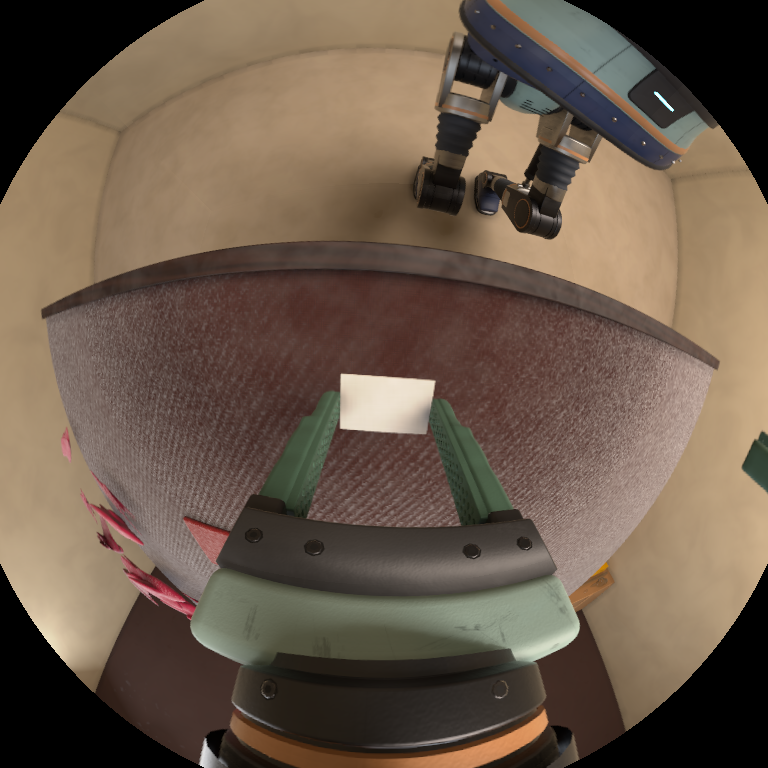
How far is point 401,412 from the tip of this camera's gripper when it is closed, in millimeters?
11

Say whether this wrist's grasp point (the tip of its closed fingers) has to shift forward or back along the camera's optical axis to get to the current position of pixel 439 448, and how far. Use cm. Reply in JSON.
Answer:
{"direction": "back", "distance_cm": 3.4}

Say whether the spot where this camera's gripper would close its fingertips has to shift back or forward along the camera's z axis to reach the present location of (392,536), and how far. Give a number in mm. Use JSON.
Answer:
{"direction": "back", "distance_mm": 114}

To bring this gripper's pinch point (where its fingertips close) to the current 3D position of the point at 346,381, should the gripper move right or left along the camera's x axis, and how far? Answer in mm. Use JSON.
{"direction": "left", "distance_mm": 25}

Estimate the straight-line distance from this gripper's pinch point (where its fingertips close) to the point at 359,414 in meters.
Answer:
0.018

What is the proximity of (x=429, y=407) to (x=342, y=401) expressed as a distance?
57 mm

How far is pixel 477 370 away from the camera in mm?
282

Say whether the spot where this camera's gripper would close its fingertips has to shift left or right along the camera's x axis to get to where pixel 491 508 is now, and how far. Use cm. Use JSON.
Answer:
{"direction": "right", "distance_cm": 3.5}

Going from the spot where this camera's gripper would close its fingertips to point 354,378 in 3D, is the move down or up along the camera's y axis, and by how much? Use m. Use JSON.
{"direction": "up", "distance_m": 0.018}

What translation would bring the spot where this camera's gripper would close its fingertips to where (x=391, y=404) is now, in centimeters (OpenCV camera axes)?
(0.4, -0.2, -0.2)

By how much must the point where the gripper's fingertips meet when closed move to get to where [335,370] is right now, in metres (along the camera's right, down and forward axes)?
(-0.055, -0.030, 0.115)

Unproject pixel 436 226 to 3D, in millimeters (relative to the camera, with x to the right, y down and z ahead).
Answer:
(208, -623, 864)

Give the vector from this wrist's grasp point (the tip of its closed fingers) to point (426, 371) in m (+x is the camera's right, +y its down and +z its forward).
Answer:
(0.046, -0.029, 0.115)

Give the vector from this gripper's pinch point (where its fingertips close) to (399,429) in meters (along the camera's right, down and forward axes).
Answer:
(0.010, 0.016, 0.005)

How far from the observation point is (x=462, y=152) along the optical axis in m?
0.367

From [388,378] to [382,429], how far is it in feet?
0.122

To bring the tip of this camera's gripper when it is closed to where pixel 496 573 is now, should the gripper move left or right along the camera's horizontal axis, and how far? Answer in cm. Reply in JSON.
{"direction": "right", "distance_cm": 2.4}

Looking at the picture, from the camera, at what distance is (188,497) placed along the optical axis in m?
0.375

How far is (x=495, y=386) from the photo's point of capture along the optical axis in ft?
0.950

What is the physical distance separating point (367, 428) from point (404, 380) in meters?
0.042
